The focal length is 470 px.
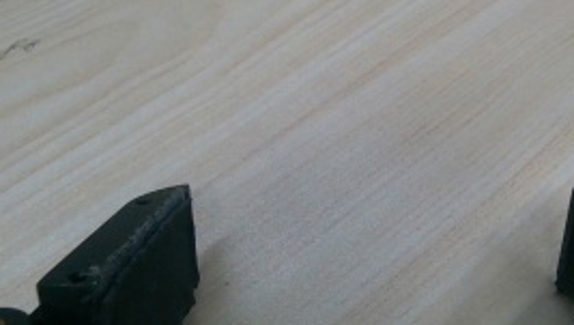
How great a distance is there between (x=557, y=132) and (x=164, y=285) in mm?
110

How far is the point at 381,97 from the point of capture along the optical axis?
0.136 meters

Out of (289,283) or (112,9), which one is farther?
(112,9)

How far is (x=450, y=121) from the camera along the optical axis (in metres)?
0.129

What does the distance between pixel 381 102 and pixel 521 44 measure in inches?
2.00

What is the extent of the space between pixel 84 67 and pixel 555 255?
145mm

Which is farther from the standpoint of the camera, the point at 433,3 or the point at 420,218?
the point at 433,3

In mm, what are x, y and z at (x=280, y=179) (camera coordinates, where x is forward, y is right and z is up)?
(125, -1, -5)

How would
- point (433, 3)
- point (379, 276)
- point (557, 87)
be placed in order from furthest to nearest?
1. point (433, 3)
2. point (557, 87)
3. point (379, 276)

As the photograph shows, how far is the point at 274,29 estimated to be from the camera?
0.507 ft

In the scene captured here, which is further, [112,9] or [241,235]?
[112,9]

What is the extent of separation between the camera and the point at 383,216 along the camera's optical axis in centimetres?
11.6

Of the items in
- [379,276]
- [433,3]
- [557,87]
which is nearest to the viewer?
[379,276]

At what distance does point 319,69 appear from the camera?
0.472ft

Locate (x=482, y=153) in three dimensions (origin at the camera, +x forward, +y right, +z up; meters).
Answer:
(0.123, 0.054, 0.002)

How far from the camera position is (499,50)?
0.141 metres

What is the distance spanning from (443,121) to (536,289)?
0.168 feet

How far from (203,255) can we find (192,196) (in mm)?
16

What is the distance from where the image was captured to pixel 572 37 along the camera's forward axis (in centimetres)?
14.1

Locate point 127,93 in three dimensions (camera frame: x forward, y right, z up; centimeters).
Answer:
(14.6, -4.7, 2.0)

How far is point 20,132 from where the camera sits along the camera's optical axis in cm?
14.2

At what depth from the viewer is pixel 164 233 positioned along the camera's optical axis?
83 mm
